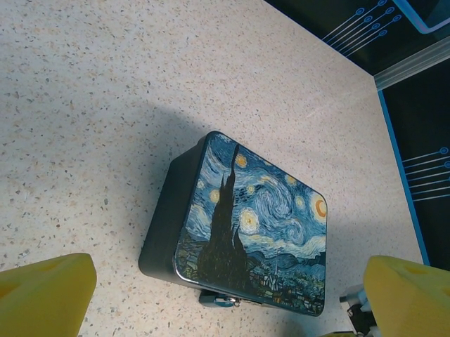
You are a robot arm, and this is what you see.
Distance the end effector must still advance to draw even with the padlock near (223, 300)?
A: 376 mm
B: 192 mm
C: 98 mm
C: 98 mm
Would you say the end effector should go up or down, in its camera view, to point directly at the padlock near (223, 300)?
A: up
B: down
B: down
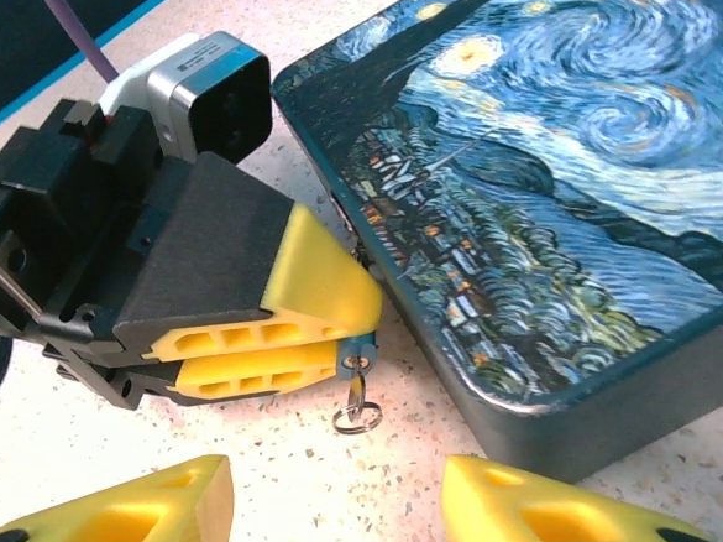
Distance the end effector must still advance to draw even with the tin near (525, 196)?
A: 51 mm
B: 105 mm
A: 51 mm
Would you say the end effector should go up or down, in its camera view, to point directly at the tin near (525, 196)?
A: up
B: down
A: up
